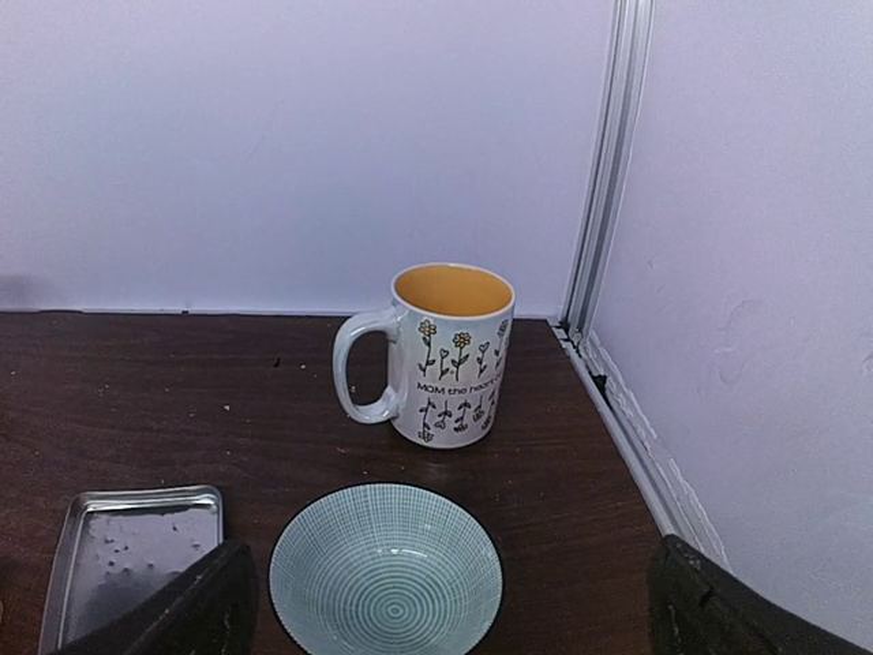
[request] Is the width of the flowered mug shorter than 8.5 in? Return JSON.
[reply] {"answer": true}
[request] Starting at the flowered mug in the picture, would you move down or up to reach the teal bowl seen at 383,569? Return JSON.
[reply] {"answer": "down"}
